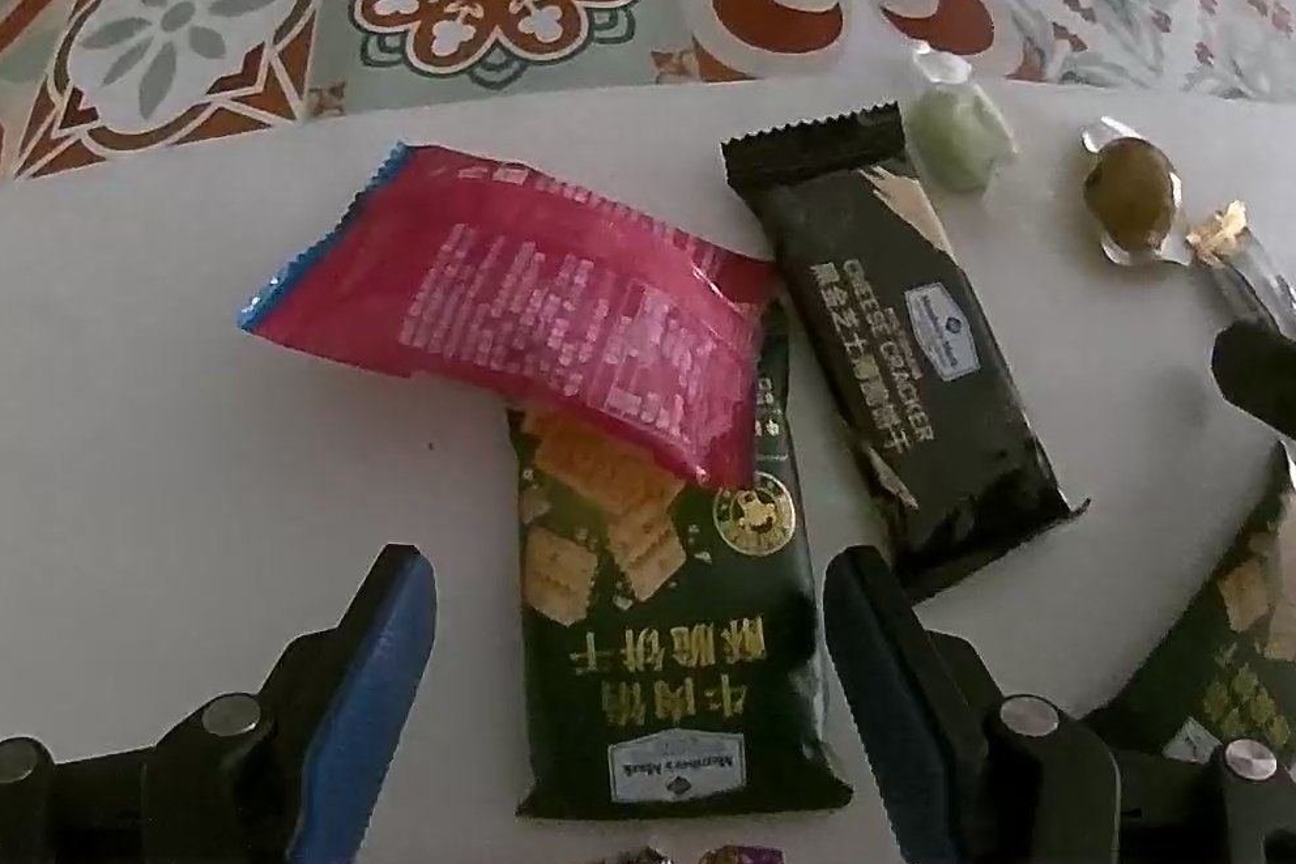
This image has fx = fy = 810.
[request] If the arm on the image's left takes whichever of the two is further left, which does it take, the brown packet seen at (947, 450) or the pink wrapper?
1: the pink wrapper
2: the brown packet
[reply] 1: the pink wrapper
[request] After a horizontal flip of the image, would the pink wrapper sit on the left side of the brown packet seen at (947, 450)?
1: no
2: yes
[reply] 1: no
